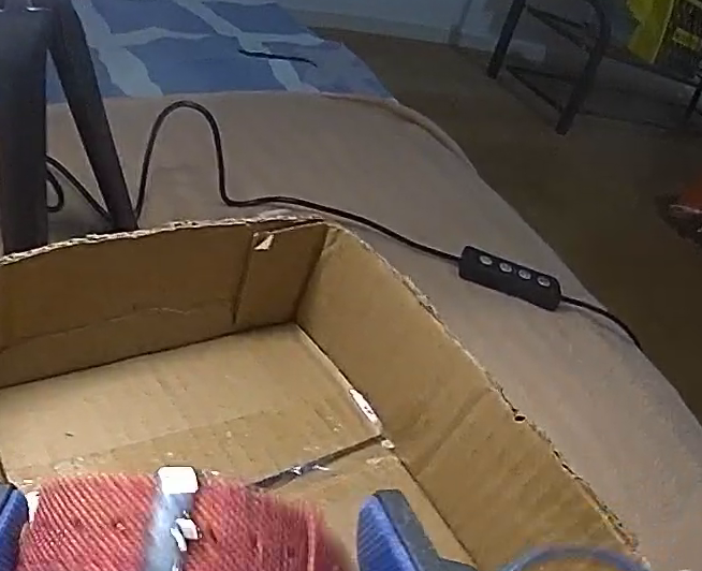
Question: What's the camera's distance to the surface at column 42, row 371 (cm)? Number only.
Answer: 24.0

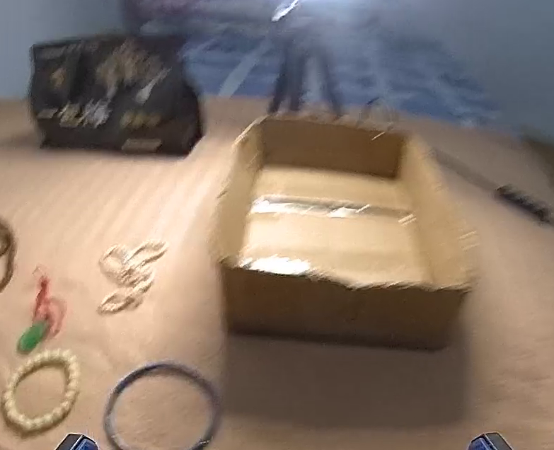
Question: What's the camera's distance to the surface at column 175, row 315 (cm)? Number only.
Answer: 30.4

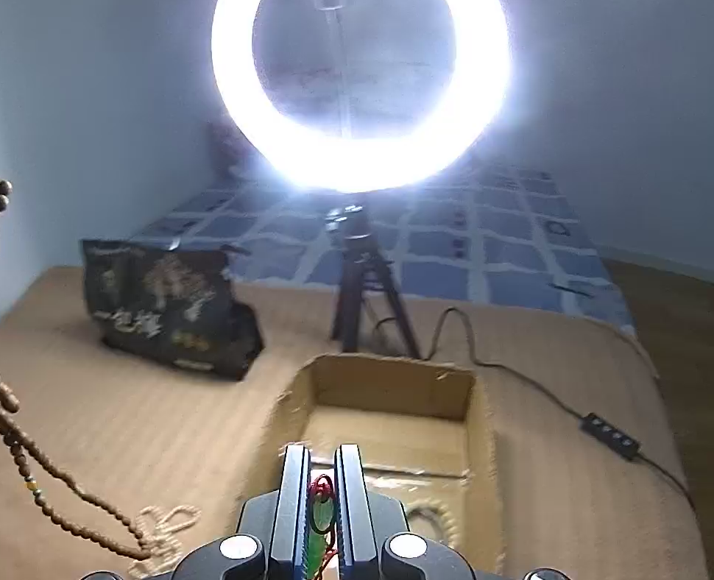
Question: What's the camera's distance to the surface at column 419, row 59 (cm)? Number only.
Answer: 32.2

